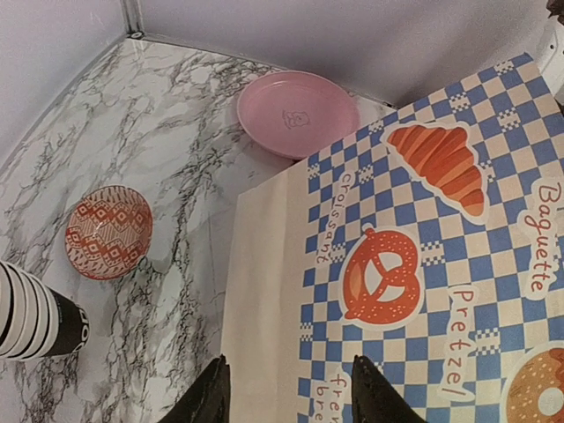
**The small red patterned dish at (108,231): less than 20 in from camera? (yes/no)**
Yes.

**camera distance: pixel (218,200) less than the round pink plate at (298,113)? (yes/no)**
Yes.

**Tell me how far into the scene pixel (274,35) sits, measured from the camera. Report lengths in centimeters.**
About 54.0 cm.

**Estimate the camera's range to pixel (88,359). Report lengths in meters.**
About 0.282 m.

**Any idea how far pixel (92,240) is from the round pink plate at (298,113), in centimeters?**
About 36.9 cm.

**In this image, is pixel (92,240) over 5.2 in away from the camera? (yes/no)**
Yes.

